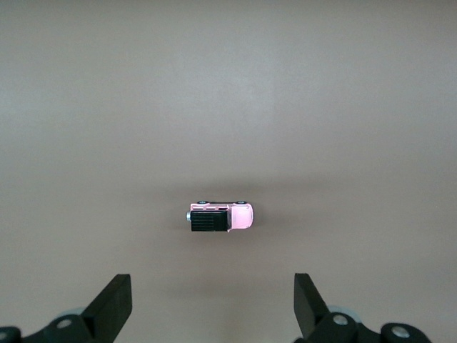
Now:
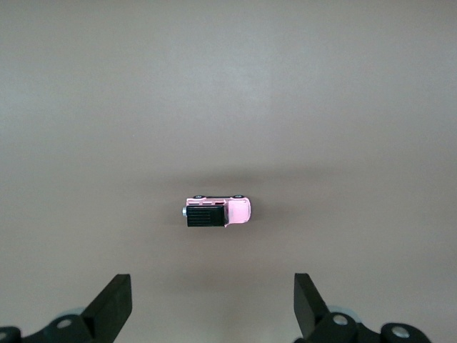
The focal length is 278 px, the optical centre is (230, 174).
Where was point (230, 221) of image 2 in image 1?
[233, 227]
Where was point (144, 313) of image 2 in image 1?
[146, 317]
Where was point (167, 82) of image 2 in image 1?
[174, 91]
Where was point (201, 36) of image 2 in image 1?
[208, 47]
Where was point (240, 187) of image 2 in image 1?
[244, 193]
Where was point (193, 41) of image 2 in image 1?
[199, 52]
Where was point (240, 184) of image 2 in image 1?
[243, 190]
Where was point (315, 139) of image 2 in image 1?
[317, 148]
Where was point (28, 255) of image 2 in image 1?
[33, 258]
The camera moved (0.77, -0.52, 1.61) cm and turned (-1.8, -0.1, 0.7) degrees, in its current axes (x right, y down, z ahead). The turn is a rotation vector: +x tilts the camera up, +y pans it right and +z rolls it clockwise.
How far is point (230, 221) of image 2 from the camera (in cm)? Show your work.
Match in image 1: (233, 227)
Lens distortion: small
With the camera's turn undone = (233, 227) rotated by (1.8, 0.1, -0.7) degrees = (234, 218)
Disparity in x = 234 - 230 = 4 px, too small to triangulate
Estimated depth ~ 53.8 cm
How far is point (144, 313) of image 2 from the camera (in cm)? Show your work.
Match in image 1: (146, 317)
Lens distortion: small
With the camera's turn undone = (146, 317) rotated by (1.8, 0.1, -0.7) degrees = (149, 307)
Disparity in y = 307 - 313 = -6 px, too small to triangulate
Estimated depth ~ 62.1 cm
